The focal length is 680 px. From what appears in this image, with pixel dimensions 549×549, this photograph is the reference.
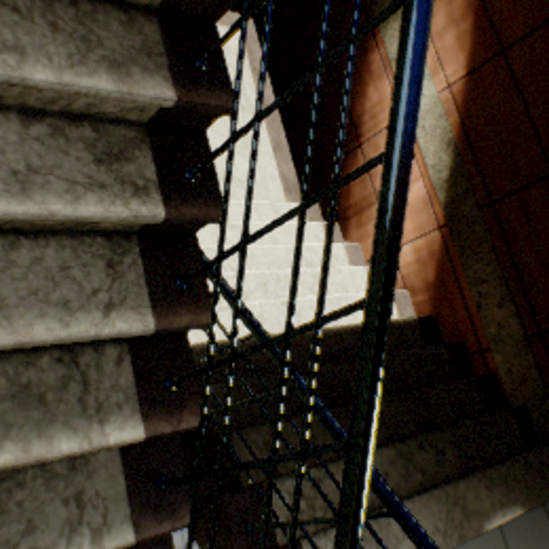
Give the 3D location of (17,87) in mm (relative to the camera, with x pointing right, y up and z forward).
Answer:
(-661, 484, 1678)

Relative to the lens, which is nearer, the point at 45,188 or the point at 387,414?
the point at 45,188

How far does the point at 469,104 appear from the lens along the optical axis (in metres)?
5.17

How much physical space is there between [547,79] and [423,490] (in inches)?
114

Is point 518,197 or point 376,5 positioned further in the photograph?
point 376,5

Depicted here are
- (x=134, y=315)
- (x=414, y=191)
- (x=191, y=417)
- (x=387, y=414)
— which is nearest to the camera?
(x=134, y=315)

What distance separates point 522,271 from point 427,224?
0.88 m

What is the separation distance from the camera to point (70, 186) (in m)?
1.79

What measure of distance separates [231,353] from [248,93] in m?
5.11

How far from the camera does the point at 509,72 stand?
194 inches

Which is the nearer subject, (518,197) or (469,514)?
(469,514)

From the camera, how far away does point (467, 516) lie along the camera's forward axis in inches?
154

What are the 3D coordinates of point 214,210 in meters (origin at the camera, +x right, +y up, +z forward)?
(-0.19, 0.21, 2.09)

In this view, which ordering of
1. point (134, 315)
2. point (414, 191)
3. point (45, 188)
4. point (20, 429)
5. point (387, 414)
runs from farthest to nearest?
point (414, 191) > point (387, 414) > point (134, 315) > point (20, 429) > point (45, 188)

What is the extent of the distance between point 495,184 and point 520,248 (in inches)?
20.0

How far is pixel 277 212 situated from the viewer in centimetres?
607

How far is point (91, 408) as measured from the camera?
2.01 metres

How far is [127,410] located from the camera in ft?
6.80

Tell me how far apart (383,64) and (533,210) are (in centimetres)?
188

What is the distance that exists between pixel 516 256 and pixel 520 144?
808 millimetres

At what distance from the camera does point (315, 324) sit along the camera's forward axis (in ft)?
5.49

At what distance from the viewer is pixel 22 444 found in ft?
6.07

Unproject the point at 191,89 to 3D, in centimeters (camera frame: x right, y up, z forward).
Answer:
(-25, 55, 195)
